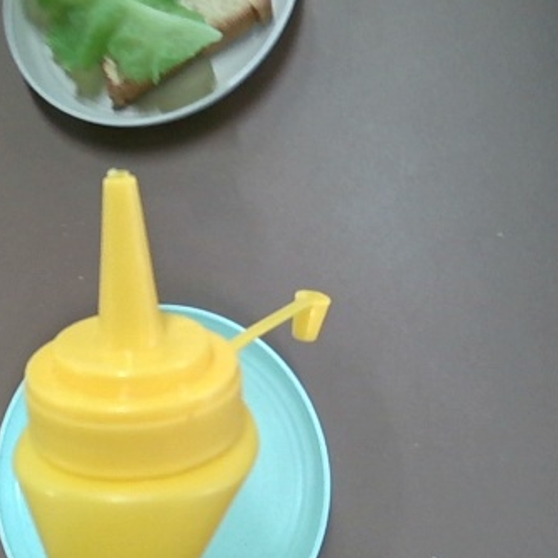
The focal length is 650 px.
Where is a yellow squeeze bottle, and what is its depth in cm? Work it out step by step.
Position in the image: (134, 454)
Opposite edges: (27, 425), (227, 506)
Span in pixels = √((227 - 27)² + (506 - 425)²) = 216 px
Actual span ≈ 3.1 cm
Depth = focal length × actual span / span in pixels = 650 × 3.1 / 216 = 9.3 cm
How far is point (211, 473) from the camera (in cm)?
9.2
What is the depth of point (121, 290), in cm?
9.3
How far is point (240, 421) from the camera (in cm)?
9.6
